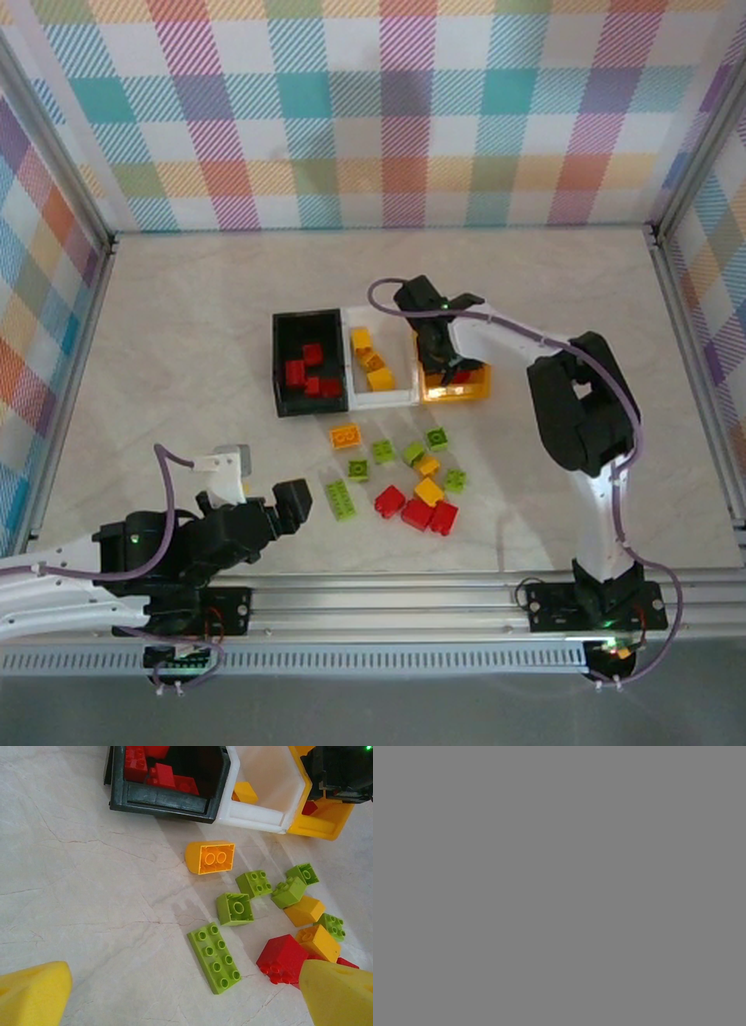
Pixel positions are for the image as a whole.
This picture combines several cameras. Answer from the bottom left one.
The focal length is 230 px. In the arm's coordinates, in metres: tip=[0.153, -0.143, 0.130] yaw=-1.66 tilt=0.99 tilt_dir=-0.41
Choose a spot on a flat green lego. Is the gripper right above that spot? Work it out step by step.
Flat green lego: pixel (214, 958)
Going straight down, the gripper lands at: (122, 986)
Error right in the image ≈ 0.083 m
Error up in the image ≈ 0.026 m
Image right, in the arm's axes = (cos(yaw), sin(yaw)) = (cos(-1.66), sin(-1.66)) = (-0.089, -0.996)
Image up, in the arm's axes = (-sin(yaw), cos(yaw)) = (0.996, -0.089)
Move = error right × image right + error up × image up = 0.083 × (-0.089, -0.996) + 0.026 × (0.996, -0.089) = (0.019, -0.085) m
New position = tip + move = (0.153, -0.143) + (0.019, -0.085) = (0.172, -0.228) m
Length of the move = √(0.019² + (-0.085)²) = 0.087 m
Lined up (within 0.02 m)? 0.087 ≥ 0.02, so no
